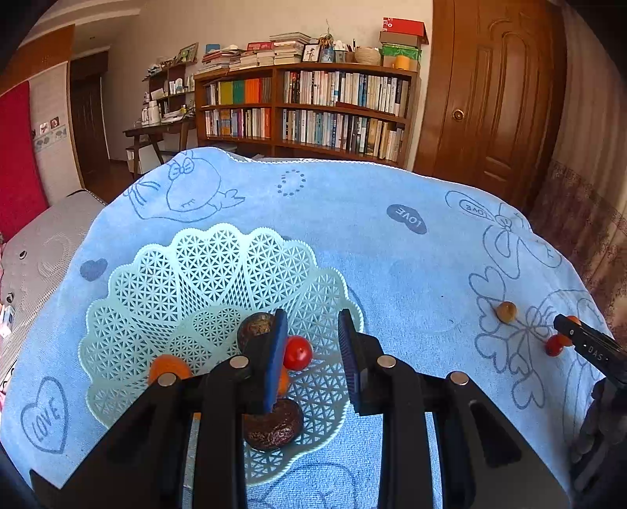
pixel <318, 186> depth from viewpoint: 0.413 m
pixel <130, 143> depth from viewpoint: 2.706 m
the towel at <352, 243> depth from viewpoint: 0.305 m
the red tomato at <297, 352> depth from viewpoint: 0.160 m
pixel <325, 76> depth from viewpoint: 1.097 m
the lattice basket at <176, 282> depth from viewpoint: 0.210 m
